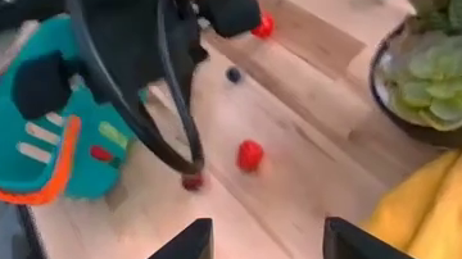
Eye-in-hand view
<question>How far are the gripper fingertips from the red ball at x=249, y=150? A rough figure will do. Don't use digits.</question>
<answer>twenty-seven centimetres</answer>
